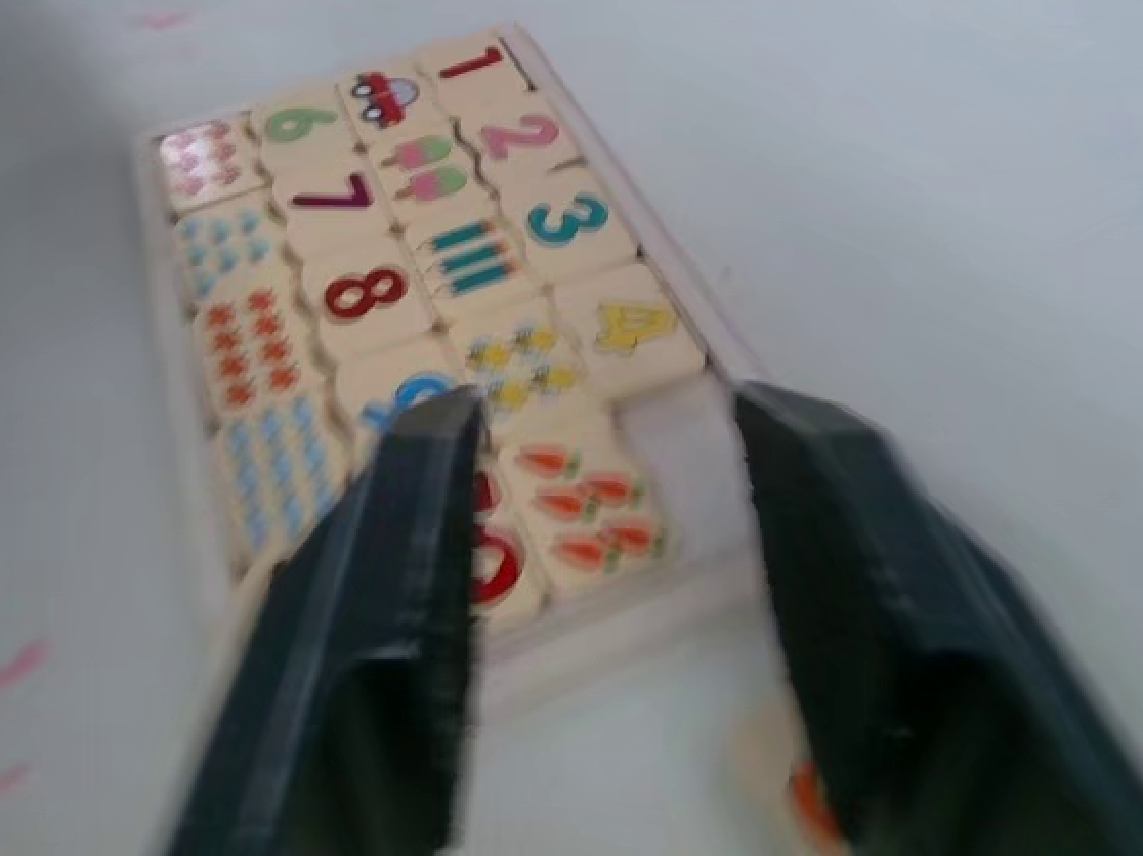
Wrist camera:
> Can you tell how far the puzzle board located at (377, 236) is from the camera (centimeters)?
21.2 centimeters.
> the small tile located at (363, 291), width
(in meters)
0.027 meters.
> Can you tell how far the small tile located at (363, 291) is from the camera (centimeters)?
20.0 centimeters.
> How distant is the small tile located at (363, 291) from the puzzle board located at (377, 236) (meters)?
0.020 meters.
